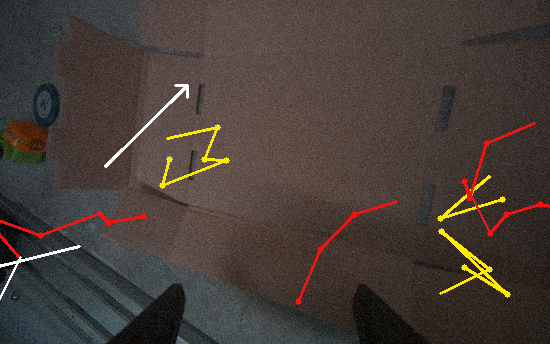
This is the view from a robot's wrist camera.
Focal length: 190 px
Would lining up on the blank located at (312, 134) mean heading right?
Yep

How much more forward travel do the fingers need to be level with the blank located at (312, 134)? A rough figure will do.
2 inches

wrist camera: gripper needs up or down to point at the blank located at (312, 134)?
Up

